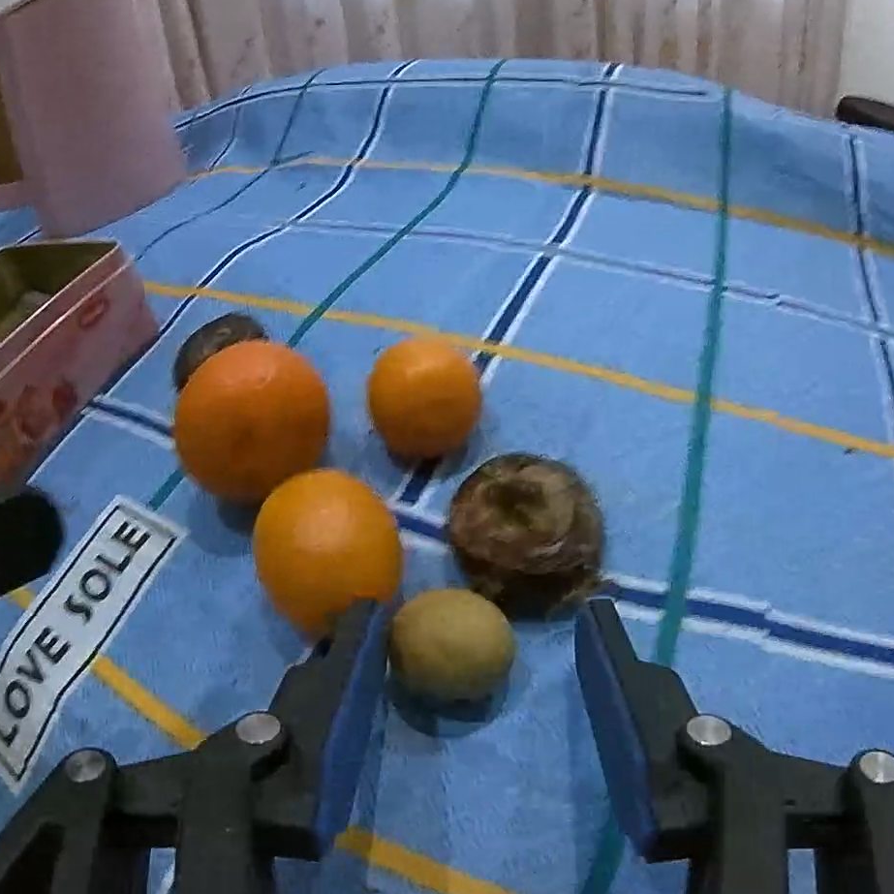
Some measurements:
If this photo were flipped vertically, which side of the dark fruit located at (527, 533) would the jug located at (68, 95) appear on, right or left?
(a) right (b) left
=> (b)
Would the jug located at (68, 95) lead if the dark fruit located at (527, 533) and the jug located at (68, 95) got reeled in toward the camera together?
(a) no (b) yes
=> (a)
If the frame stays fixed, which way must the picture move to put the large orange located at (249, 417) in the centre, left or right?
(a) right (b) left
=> (a)
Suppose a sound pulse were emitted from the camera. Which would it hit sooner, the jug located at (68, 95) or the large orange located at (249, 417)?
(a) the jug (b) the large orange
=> (b)
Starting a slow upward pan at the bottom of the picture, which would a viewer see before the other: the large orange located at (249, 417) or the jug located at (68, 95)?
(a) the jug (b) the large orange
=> (b)
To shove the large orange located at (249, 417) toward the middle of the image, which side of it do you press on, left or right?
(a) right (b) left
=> (b)
